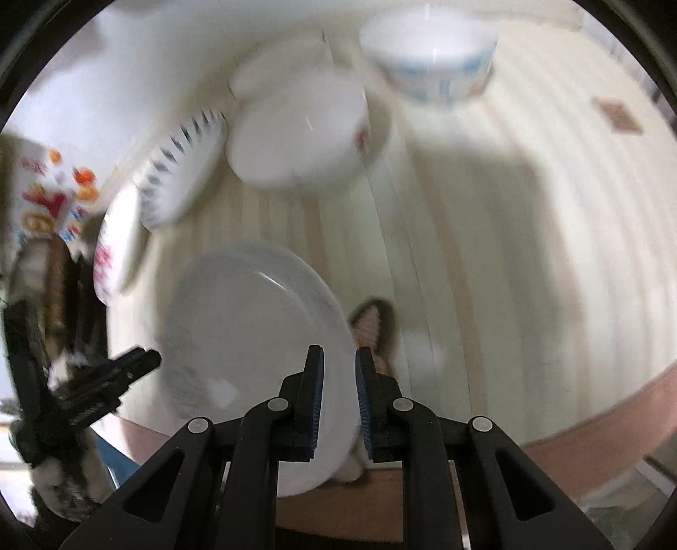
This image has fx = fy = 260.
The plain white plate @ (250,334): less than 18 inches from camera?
Yes.
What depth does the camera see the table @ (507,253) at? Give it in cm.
15.2 centimetres.
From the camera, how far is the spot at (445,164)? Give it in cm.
17.6 centimetres.
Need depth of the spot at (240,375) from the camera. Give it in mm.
193 millimetres.
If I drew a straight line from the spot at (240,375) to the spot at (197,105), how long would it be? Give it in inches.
15.5 inches.
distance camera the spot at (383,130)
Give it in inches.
7.9 inches.
